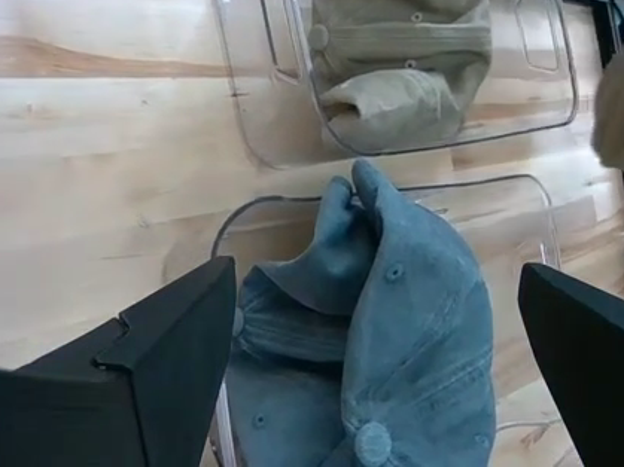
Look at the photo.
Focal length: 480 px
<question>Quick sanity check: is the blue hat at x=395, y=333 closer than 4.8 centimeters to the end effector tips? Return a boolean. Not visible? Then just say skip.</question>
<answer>false</answer>
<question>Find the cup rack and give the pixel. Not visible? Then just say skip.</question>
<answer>skip</answer>
